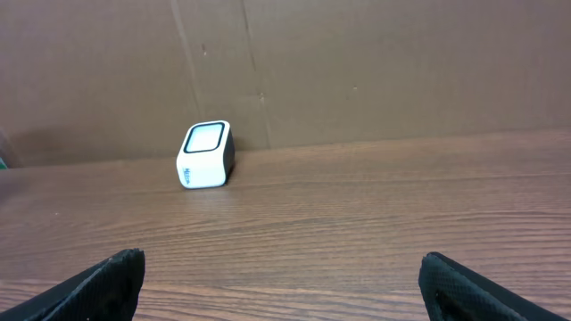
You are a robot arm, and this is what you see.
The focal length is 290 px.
- the white barcode scanner at pixel (205, 160) depth (from camera): 20.0 in
- the white barcode scanner at pixel (205, 160) width: 4.1 in
